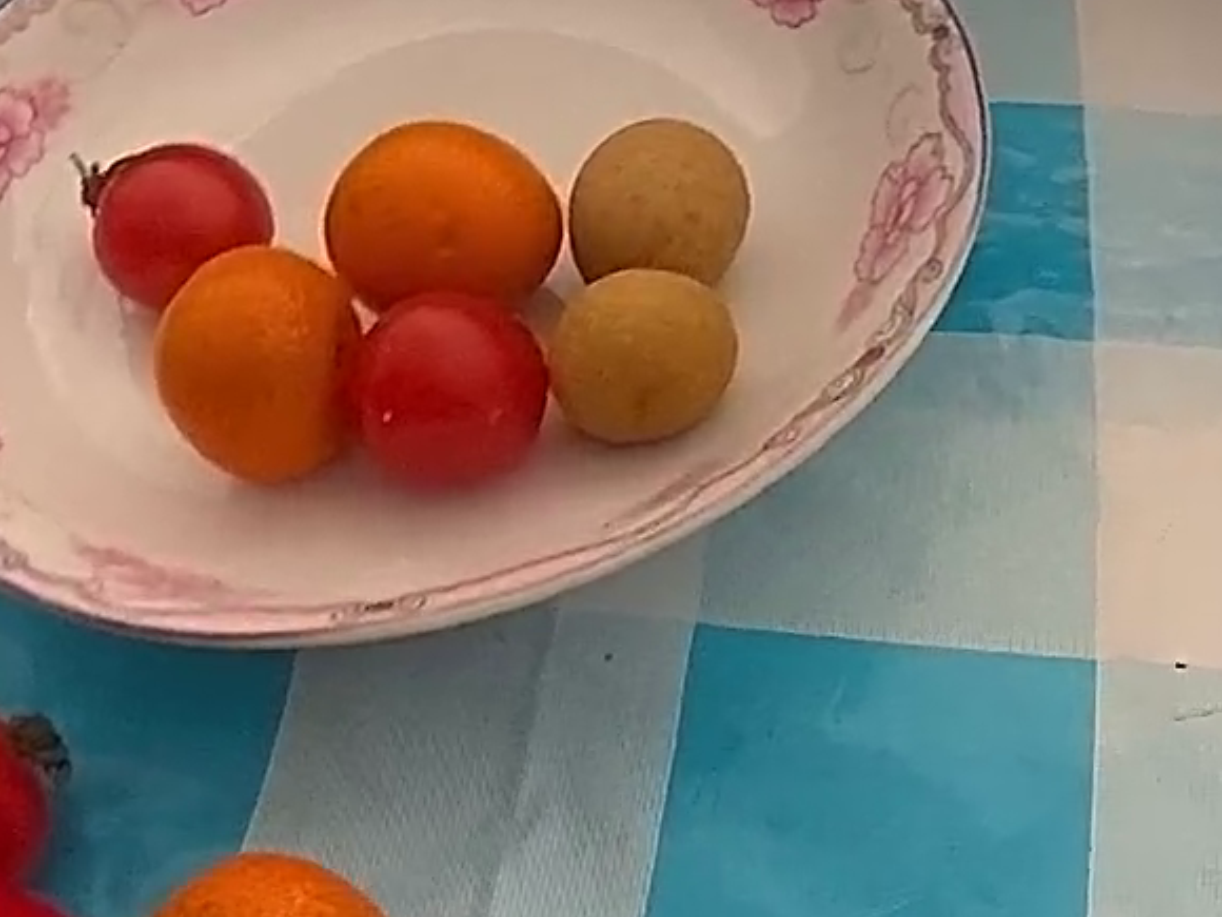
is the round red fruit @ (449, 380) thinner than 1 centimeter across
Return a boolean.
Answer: false
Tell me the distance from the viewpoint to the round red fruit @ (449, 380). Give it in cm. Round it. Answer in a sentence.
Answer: From where the picture was taken, the round red fruit @ (449, 380) is about 21 centimeters away.
